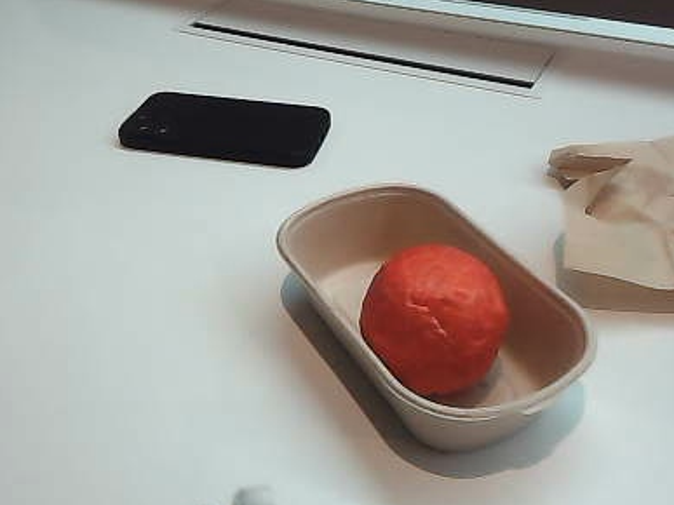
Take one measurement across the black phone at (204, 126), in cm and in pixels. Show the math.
Actual size ≈ 16.9 cm
Opposite edges: (125, 118), (323, 139)
Size in the image = √((323 - 125)² + (139 - 118)²) = 199 px
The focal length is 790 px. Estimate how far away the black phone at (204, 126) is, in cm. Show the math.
Distance from the camera = focal length · actual size / size in the image = 790 · 16.9 / 199 = 67.1 cm
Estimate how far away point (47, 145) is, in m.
0.654
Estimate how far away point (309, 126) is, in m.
0.640
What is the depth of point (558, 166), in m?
0.575
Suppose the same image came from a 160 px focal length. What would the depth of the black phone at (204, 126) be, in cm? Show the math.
Distance from the camera = focal length · actual size / size in the image = 160 · 16.9 / 199 = 13.6 cm
